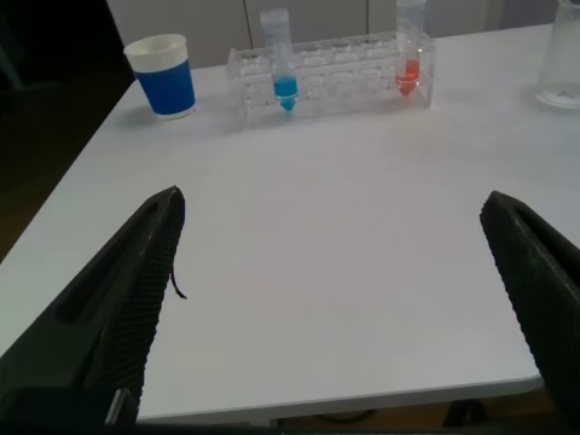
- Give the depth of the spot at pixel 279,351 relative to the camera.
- It's about 25.1 centimeters away.
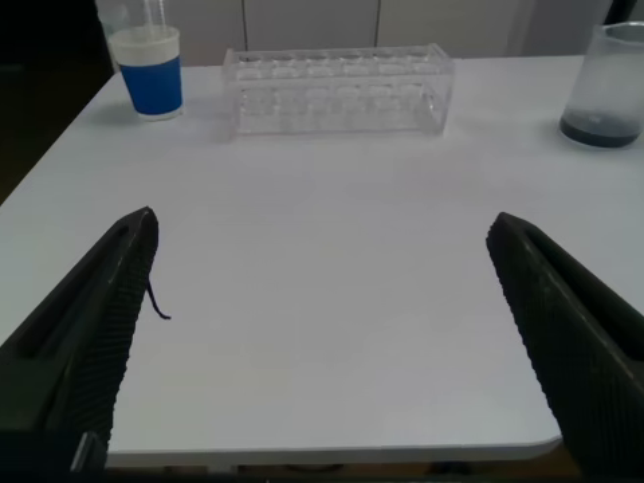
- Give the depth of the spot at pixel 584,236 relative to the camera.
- It's about 36.1 centimeters away.
